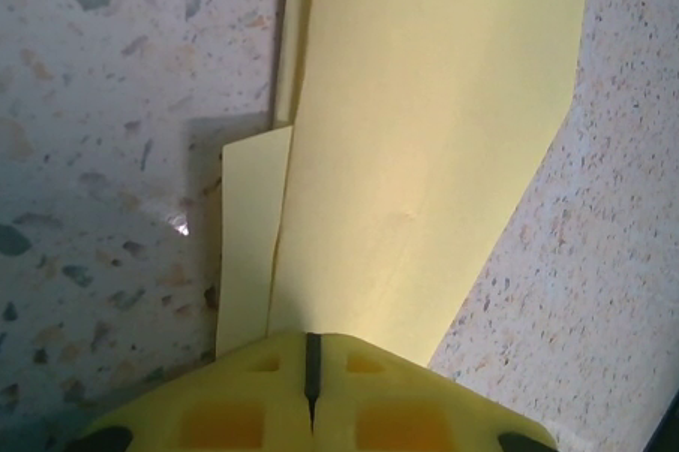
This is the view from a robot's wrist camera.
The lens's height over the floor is 6.1 cm.
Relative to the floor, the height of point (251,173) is 0.0 cm.
